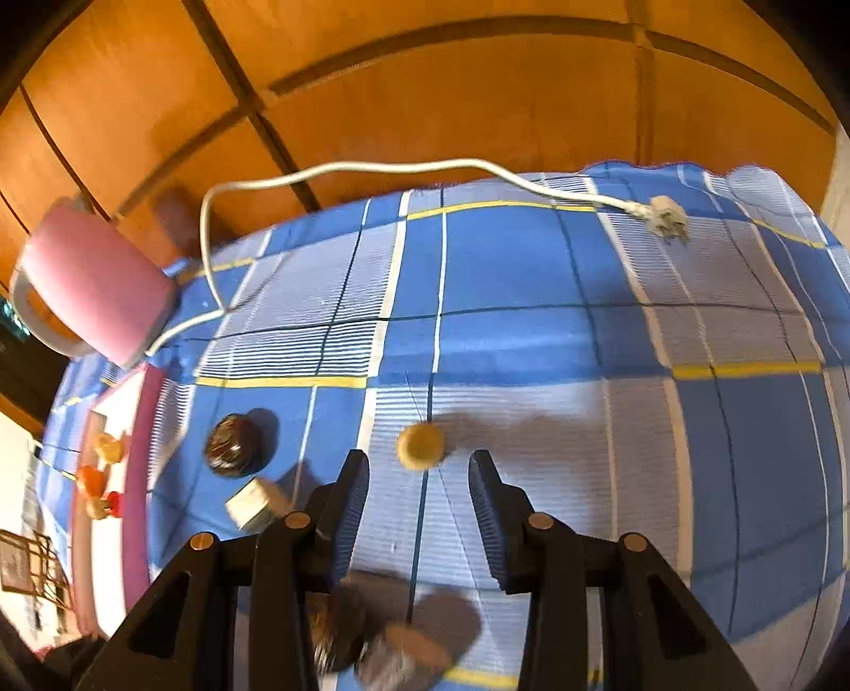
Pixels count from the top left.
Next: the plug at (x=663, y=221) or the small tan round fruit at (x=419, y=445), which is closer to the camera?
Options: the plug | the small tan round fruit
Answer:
the small tan round fruit
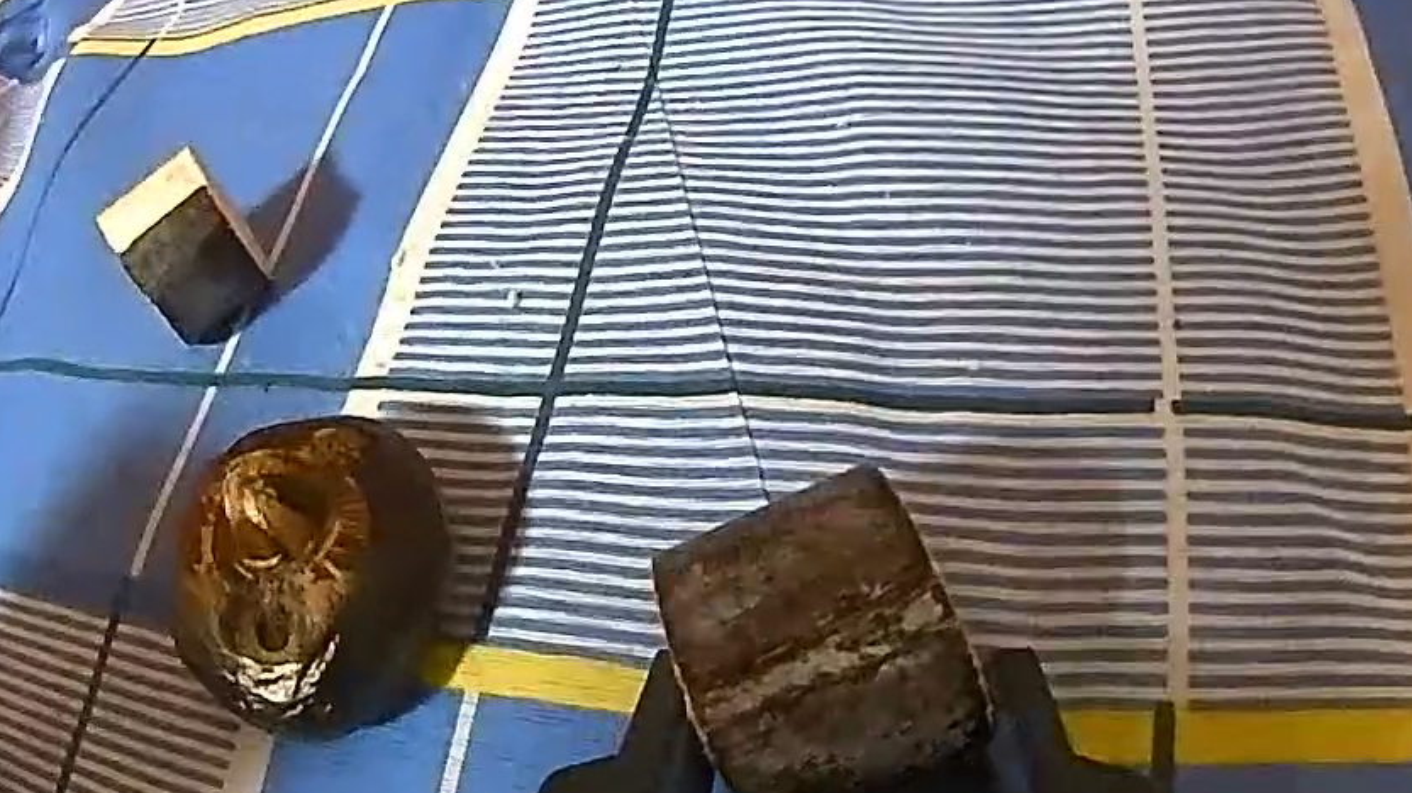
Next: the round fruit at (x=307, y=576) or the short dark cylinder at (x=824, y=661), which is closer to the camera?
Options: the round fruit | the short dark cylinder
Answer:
the short dark cylinder
